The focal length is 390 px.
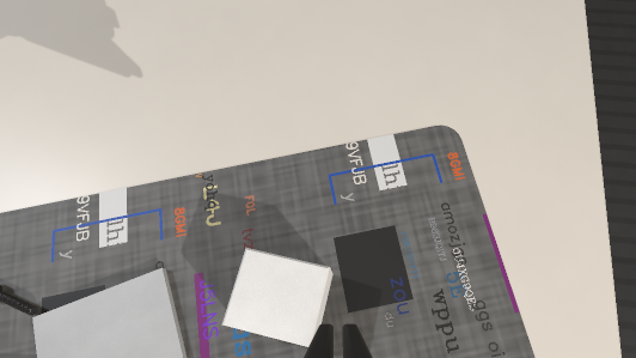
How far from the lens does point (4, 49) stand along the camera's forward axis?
0.351 meters

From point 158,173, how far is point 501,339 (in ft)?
0.851

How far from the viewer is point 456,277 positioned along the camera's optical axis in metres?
0.248

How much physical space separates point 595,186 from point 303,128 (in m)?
0.210

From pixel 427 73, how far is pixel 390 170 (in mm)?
87

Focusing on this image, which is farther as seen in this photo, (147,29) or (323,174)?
(147,29)

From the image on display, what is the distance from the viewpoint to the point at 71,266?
276 millimetres

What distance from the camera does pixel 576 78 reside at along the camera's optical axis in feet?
0.954

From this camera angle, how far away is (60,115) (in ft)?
1.056

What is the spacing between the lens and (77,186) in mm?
298

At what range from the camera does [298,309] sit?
0.218m

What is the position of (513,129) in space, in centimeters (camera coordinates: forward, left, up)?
(28.1, -14.3, 3.6)

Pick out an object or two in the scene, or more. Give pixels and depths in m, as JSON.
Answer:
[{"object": "tile", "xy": [115, 350], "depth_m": 0.248}, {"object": "bolt", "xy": [4, 297], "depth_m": 0.264}, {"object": "block", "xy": [279, 297], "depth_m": 0.222}]

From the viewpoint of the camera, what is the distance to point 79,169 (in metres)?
0.303

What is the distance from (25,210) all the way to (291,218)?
0.194 m

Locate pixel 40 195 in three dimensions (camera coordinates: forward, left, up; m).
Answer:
(0.298, 0.202, -0.013)
